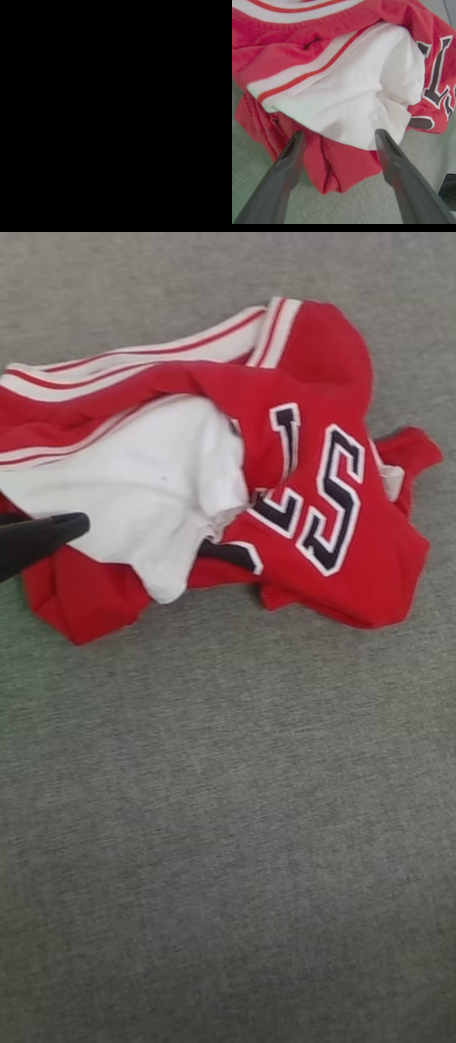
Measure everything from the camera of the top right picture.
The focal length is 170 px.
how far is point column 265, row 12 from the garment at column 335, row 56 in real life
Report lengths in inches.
1.9
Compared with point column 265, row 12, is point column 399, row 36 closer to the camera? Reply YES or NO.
NO.
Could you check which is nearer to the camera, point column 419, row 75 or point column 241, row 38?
point column 241, row 38
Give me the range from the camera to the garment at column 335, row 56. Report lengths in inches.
4.5
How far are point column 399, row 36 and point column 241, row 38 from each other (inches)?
4.1
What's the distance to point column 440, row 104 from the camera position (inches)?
6.5
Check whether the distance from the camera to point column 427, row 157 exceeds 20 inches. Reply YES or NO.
NO.
